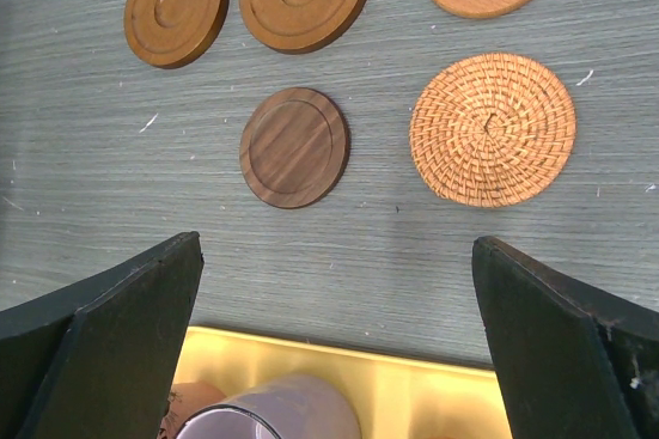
Compared with the jaws, is the yellow tray seen at (x=408, y=401) on the left or the right? Hmm, right.
How far are the pincers' tips from the woven coaster seen at (x=493, y=129)? 0.176 m away.
What distance along the pointing axis separates the jaws from the dark walnut coaster seen at (x=296, y=141)? About 0.164 m.
Operator check: the dark walnut coaster seen at (x=296, y=141) left or right of TCP? For the dark walnut coaster seen at (x=296, y=141), it's left.
